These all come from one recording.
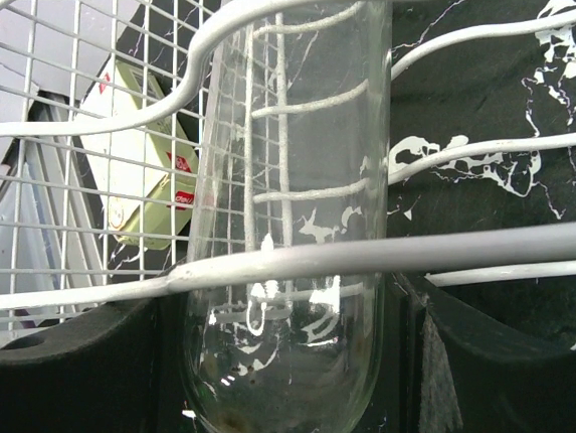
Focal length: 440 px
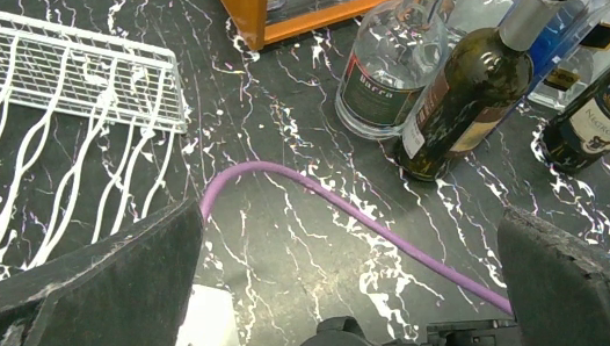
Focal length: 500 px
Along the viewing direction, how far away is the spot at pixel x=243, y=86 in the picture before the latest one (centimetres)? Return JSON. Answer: {"result_cm": 11.9}
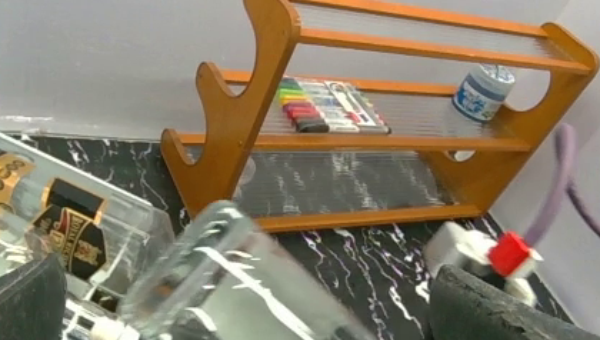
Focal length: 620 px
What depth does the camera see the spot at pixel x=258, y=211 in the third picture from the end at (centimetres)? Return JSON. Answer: {"result_cm": 11.3}
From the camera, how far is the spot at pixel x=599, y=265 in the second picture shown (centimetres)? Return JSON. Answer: {"result_cm": 8.9}
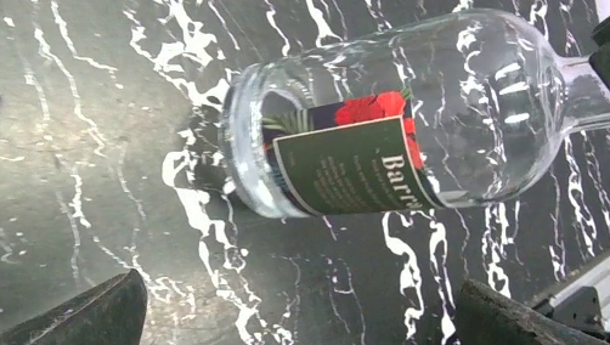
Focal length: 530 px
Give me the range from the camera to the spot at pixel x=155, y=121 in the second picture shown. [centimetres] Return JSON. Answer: {"result_cm": 55.7}
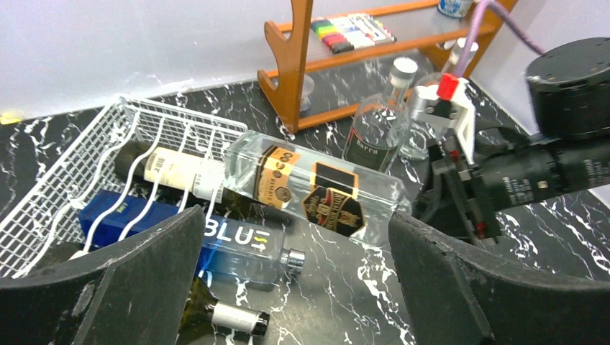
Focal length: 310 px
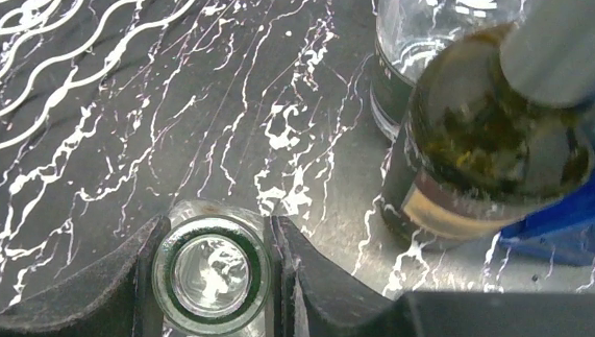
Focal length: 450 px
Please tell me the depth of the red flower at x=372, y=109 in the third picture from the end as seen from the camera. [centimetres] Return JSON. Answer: {"result_cm": 22.4}
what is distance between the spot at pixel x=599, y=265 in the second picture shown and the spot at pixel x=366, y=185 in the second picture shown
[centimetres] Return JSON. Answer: {"result_cm": 47.5}
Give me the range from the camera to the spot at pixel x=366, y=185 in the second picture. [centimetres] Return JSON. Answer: {"result_cm": 56.4}
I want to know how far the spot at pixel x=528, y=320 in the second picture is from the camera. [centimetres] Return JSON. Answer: {"result_cm": 11.8}
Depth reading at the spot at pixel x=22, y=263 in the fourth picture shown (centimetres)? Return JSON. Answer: {"result_cm": 25.5}
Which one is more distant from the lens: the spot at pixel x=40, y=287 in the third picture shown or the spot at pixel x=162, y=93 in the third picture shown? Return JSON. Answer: {"result": "spot at pixel x=162, y=93 in the third picture shown"}
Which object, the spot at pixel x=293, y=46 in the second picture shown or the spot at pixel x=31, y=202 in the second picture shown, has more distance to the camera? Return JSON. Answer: {"result": "spot at pixel x=293, y=46 in the second picture shown"}
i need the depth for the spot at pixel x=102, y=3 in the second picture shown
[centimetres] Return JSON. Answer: {"result_cm": 61.5}
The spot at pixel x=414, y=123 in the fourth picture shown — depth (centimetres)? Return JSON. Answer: {"result_cm": 21.5}
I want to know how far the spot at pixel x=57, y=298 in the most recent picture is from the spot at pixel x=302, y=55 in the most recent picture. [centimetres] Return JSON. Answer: {"result_cm": 35.7}
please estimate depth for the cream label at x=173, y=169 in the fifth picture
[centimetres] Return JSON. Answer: {"result_cm": 47.0}
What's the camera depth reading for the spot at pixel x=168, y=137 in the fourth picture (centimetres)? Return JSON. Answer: {"result_cm": 30.6}
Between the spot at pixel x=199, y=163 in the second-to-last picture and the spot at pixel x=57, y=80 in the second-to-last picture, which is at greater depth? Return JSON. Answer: {"result": "spot at pixel x=57, y=80 in the second-to-last picture"}
